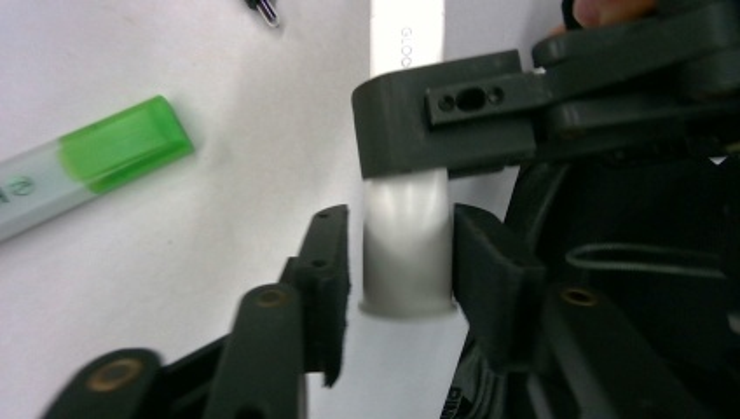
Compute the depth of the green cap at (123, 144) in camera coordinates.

14.1 cm

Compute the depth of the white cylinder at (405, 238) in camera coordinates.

8.0 cm

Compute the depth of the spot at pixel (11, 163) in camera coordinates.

13.5 cm

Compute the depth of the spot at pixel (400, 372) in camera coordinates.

17.9 cm

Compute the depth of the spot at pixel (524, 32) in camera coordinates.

18.9 cm

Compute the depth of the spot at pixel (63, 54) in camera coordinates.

14.8 cm

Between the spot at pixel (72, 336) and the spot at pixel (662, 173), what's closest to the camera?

the spot at pixel (72, 336)

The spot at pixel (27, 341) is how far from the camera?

14.7 cm

